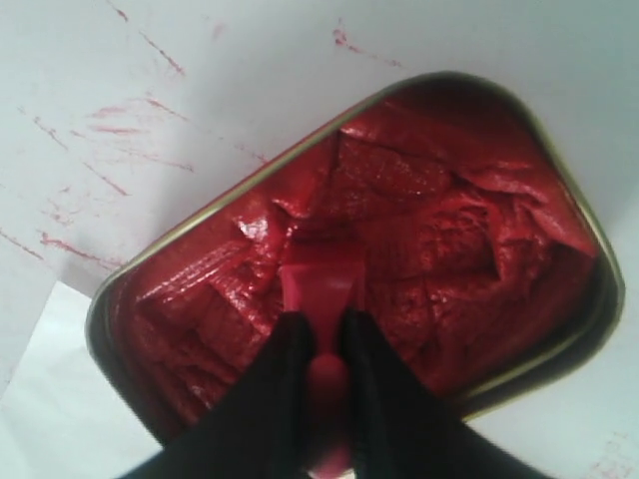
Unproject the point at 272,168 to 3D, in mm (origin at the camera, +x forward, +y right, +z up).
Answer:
(140, -13, 14)

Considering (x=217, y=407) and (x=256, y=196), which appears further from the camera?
(x=256, y=196)

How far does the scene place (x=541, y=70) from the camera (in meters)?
0.122

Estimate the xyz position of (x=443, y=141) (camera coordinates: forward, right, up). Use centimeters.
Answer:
(12.9, 3.3, 2.0)

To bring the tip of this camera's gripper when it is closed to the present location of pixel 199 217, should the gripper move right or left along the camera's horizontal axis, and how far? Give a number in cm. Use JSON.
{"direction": "left", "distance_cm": 3.7}

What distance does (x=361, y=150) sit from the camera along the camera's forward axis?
13.2 centimetres

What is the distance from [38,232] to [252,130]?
0.264ft

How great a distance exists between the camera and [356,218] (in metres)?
0.135

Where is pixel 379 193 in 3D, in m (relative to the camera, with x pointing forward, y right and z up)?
(0.133, 0.017, 0.007)

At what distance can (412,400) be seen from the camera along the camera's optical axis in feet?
0.256

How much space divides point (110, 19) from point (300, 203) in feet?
0.238

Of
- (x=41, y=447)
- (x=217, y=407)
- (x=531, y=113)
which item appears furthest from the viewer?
(x=41, y=447)

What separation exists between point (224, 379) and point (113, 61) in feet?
0.323

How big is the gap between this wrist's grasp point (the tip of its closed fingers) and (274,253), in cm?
3.3

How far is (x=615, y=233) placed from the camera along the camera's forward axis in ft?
0.424

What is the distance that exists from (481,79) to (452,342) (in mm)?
70

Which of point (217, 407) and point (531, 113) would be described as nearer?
point (217, 407)

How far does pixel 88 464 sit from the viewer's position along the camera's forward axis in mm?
189

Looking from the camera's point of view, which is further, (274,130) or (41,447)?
(41,447)

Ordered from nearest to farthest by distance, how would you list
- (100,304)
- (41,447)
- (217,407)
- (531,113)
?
1. (217,407)
2. (531,113)
3. (100,304)
4. (41,447)

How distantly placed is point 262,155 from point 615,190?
0.306ft

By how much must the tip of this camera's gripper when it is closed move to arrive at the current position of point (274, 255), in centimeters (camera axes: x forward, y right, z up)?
(2.1, -1.4, 2.1)

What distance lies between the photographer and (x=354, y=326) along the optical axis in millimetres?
105

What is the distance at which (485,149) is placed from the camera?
127 mm

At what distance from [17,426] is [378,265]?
0.158 m

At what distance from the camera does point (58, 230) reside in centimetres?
15.8

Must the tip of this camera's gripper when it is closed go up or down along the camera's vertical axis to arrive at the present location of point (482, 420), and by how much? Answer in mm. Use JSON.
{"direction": "down", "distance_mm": 32}
